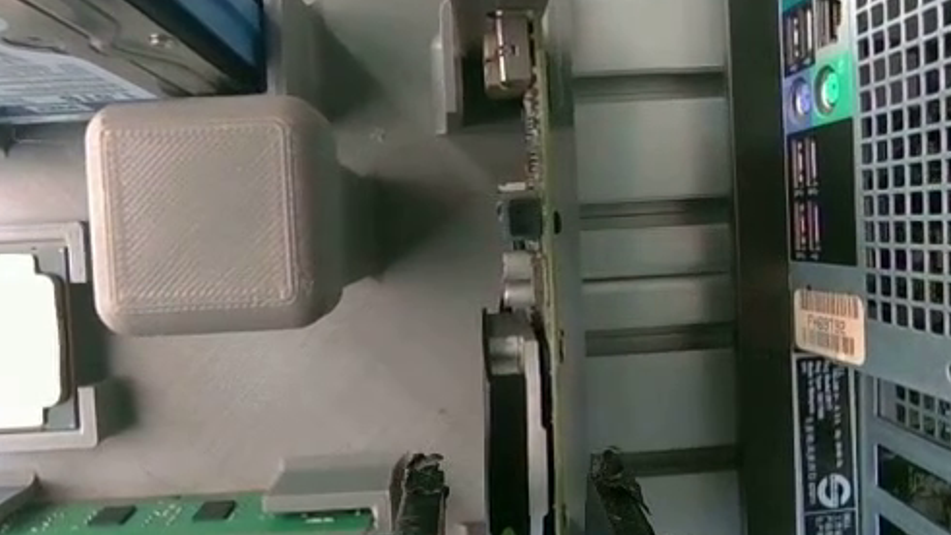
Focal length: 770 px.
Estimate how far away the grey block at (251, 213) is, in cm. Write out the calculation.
Real size ≈ 3.0 cm
Opposite edges: (91, 221), (341, 209)
Size in pixels = √((341 − 91)² + (221 − 209)²) = 250 px
Distance from the camera = focal length × real size ÷ size in pixels = 770 × 3.0 ÷ 250 = 9.2 cm
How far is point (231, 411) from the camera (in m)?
0.232
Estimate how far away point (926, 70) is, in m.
0.156
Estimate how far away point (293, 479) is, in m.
0.225
